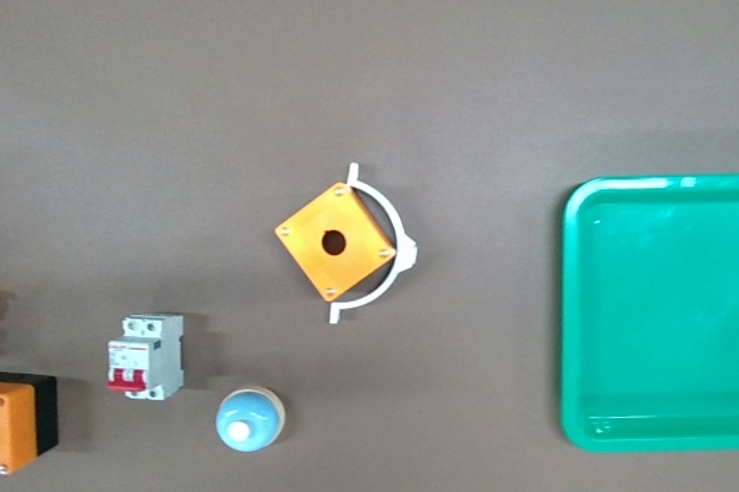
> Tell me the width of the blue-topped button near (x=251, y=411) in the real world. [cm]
I'd estimate 6.4cm.
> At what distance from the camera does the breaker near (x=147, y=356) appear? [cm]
That's 47.8cm.
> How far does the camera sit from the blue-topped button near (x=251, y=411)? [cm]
The depth is 52.0cm.
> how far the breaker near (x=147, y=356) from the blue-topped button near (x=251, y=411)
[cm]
It comes to 10.6cm.
